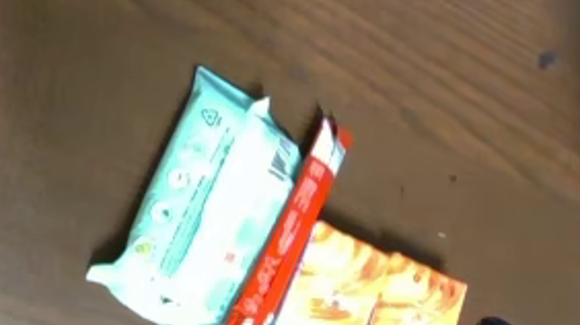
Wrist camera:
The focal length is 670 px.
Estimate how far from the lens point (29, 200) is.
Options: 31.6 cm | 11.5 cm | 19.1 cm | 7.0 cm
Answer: 31.6 cm
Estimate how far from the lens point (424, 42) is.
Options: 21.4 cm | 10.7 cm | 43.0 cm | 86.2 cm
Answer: 43.0 cm
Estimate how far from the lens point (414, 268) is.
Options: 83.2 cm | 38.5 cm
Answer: 38.5 cm
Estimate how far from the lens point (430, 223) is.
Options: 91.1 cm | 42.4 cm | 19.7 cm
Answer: 42.4 cm
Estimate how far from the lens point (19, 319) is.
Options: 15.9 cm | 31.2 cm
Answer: 31.2 cm
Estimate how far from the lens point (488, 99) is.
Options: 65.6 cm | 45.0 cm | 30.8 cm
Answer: 45.0 cm
